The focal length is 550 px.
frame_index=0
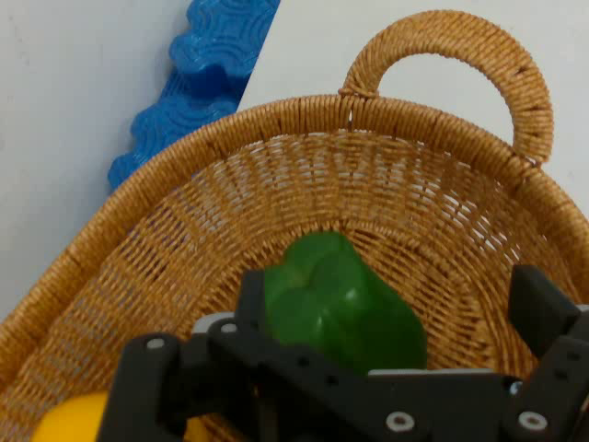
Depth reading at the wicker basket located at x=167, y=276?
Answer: About 32.1 centimetres.
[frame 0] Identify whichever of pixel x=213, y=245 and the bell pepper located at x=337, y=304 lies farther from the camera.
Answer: Pixel x=213, y=245.
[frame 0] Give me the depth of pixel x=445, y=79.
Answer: About 39.7 centimetres.
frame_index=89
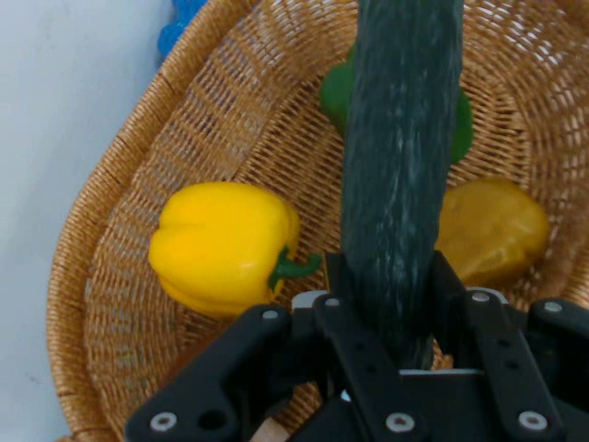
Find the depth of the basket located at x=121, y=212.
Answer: About 34.3 centimetres.
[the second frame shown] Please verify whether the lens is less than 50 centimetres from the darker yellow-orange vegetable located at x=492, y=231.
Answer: Yes.
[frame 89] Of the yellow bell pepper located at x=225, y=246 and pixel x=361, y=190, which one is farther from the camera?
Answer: The yellow bell pepper located at x=225, y=246.
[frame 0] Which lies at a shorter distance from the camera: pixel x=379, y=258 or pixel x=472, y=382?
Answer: Pixel x=472, y=382.
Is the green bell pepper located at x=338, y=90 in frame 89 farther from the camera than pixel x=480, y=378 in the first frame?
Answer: Yes.
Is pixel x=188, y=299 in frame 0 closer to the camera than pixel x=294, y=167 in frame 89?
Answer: Yes.
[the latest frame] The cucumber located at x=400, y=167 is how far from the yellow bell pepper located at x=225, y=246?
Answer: About 15.9 centimetres.
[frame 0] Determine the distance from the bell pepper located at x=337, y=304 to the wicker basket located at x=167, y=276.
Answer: About 13.6 centimetres.
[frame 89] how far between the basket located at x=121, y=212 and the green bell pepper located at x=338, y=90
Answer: About 15.3 centimetres.
